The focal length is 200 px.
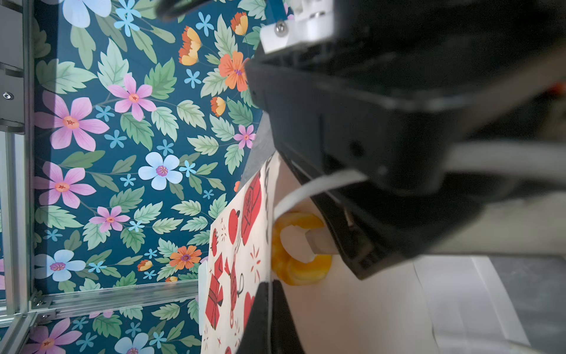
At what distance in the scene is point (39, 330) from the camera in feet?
1.378

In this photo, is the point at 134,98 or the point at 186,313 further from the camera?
the point at 186,313

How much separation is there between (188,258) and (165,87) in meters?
0.428

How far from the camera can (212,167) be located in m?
0.494

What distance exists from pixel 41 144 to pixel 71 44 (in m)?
0.169

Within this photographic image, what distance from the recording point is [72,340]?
42.8cm

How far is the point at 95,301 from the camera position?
0.486m

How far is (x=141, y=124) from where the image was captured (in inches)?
15.65

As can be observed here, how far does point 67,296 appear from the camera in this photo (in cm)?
46.4

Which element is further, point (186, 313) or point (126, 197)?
point (186, 313)

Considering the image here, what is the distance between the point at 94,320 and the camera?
0.471m

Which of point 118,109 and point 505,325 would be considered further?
point 118,109

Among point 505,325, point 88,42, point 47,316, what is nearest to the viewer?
point 505,325

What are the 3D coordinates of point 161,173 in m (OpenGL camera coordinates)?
(-0.250, 0.012, -0.451)

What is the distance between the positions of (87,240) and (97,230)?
0.031 meters

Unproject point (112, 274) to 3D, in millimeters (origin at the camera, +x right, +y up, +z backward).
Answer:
(-401, -223, -497)

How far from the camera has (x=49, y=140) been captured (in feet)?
1.137

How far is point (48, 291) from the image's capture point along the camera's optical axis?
0.448 m

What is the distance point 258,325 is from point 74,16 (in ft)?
1.556

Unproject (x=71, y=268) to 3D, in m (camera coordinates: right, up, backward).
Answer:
(-0.455, -0.188, -0.448)

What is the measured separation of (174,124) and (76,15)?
0.197 meters

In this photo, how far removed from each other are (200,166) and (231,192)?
0.358ft

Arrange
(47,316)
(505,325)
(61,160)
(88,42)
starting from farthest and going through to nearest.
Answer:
(47,316) → (61,160) → (88,42) → (505,325)
